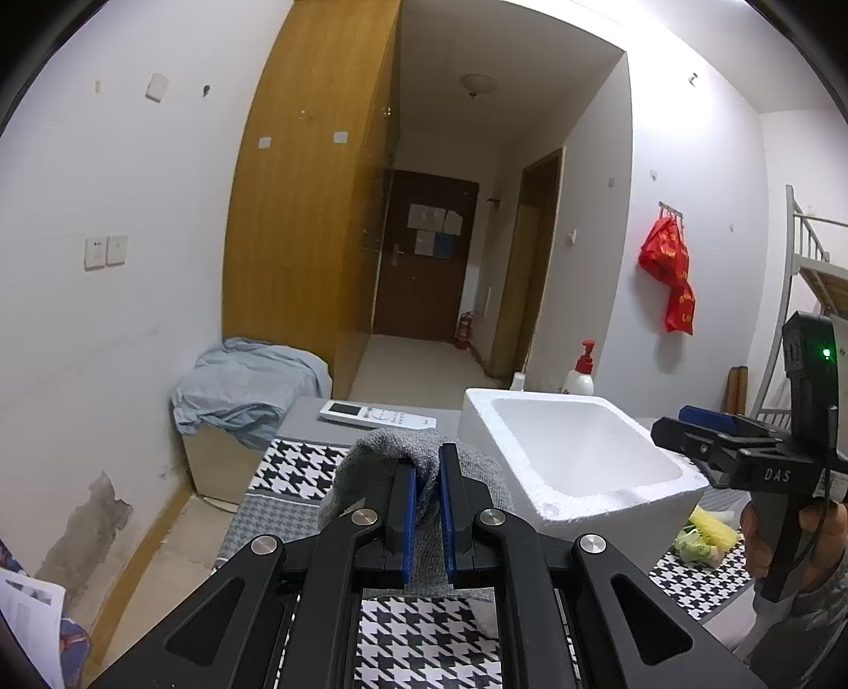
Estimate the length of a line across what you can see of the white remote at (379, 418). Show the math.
True size ≈ 19.1 cm
Edges: (322, 409), (434, 428)
Size in the image = √((434 − 322)² + (428 − 409)²) = 114 px
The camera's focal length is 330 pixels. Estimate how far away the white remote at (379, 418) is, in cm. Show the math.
Depth = focal length × true size / size in the image = 330 × 19.1 / 114 = 55.3 cm
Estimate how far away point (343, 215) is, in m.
1.258
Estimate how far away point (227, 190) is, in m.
1.106
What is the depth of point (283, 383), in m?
1.137
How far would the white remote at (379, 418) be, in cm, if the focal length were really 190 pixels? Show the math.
Depth = focal length × true size / size in the image = 190 × 19.1 / 114 = 31.8 cm
